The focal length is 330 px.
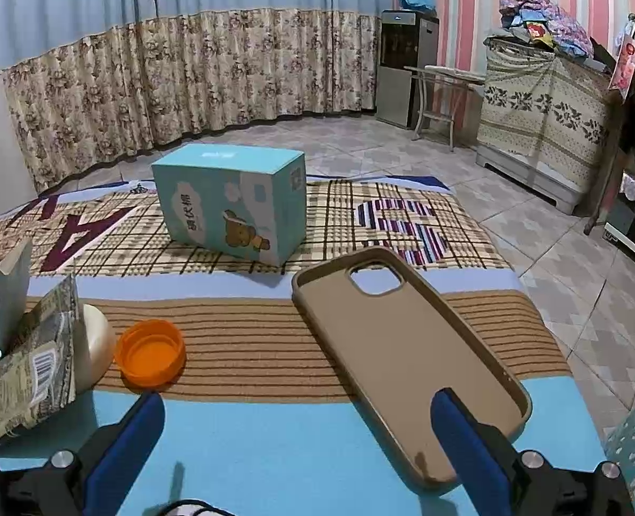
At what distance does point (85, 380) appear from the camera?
0.136 m

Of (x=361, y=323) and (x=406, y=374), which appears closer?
(x=406, y=374)

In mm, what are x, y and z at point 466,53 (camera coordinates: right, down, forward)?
(1178, -1627, 2010)

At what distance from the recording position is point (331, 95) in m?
2.523

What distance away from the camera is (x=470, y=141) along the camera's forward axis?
85.99 inches

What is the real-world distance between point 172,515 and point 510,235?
4.732 ft

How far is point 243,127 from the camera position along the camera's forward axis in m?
2.374

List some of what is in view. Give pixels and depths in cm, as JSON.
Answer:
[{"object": "crushed printed wrapper", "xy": [29, 372], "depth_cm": 11.1}, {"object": "teal box", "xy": [237, 202], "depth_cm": 20.5}, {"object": "tan phone case", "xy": [406, 356], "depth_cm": 16.0}, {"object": "orange bottle cap", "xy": [150, 353], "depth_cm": 15.7}]

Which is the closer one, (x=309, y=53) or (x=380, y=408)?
(x=380, y=408)

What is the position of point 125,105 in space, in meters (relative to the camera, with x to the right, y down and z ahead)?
(-1.214, -1.036, 1.696)

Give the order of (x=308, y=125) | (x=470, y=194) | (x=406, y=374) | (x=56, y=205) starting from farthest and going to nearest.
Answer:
(x=308, y=125)
(x=470, y=194)
(x=56, y=205)
(x=406, y=374)

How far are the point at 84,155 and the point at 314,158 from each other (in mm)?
1522

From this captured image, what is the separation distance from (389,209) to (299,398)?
20.1cm

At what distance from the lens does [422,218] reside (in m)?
0.282

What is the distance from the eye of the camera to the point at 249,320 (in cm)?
18.2

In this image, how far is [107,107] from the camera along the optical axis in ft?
5.370

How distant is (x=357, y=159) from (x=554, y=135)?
1170mm

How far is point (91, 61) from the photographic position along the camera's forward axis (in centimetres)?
139.9
